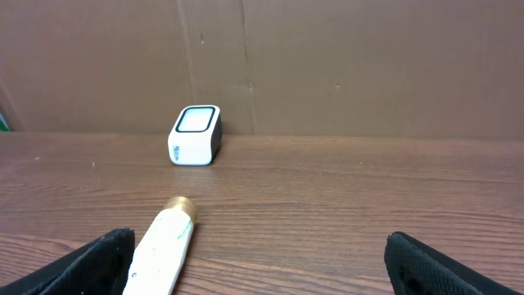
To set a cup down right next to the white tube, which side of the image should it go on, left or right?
left

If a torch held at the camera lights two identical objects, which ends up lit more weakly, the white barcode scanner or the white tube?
the white barcode scanner

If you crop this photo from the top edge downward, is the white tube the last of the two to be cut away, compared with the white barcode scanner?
yes

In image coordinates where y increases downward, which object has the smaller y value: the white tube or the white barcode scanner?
the white barcode scanner

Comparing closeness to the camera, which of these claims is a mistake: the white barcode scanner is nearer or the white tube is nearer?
the white barcode scanner is nearer

